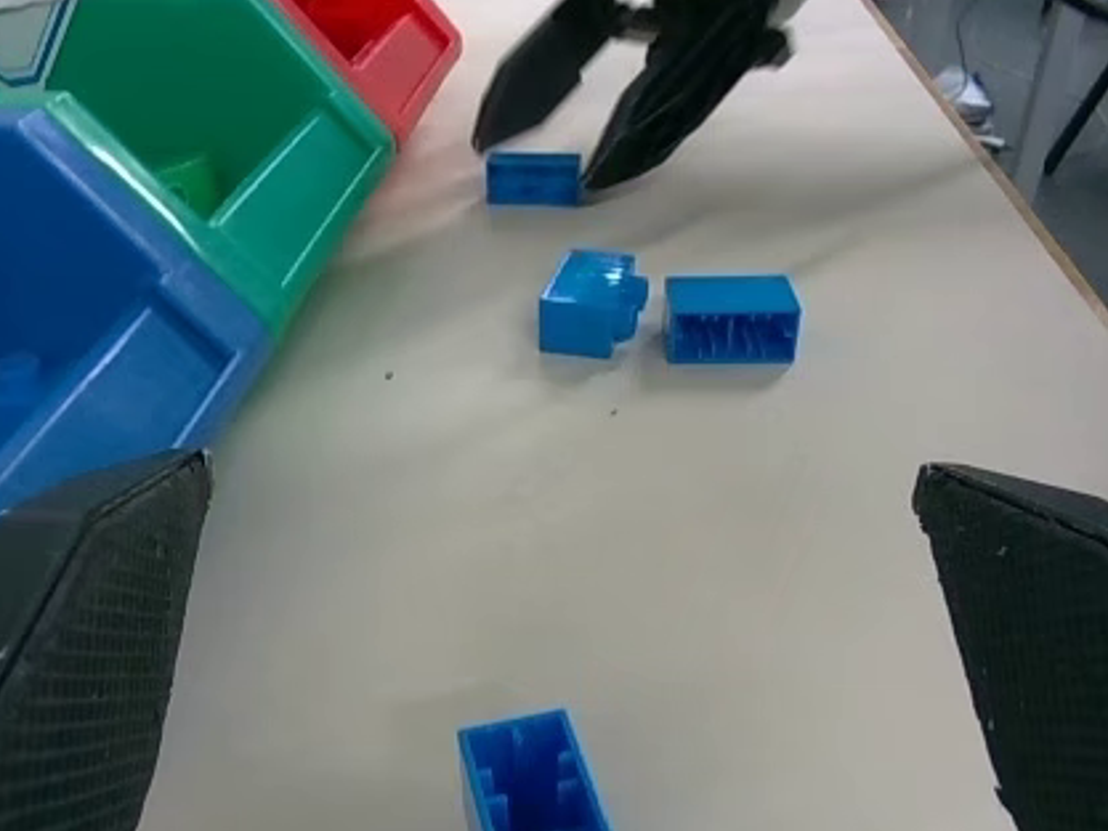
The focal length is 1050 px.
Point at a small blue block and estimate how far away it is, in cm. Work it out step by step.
Location: (724, 317)
Edge pixels: (665, 319), (798, 319)
Size in the image = 798 − 665 = 133 px
Physical size ≈ 3.4 cm
Distance = focal length × physical size / size in the image = 1050 × 3.4 / 133 = 26.8 cm
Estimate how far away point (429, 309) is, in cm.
30.7
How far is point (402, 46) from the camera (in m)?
0.387
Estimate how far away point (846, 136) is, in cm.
40.1
